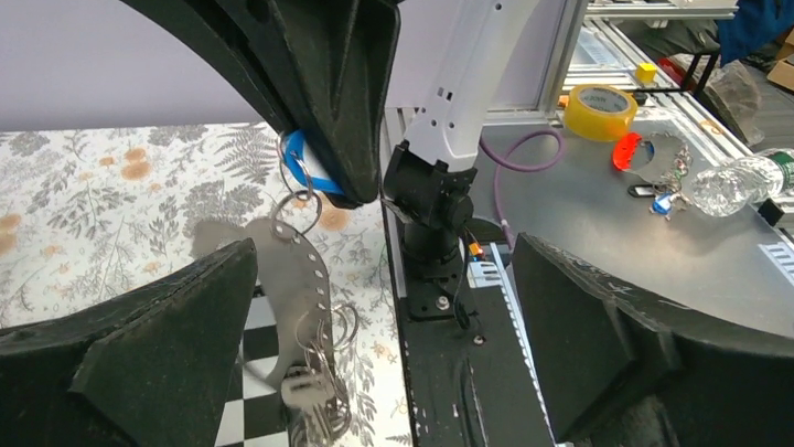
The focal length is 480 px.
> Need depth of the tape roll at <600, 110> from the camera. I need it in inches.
30.2 inches
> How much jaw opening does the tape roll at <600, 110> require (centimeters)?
9.9 centimeters
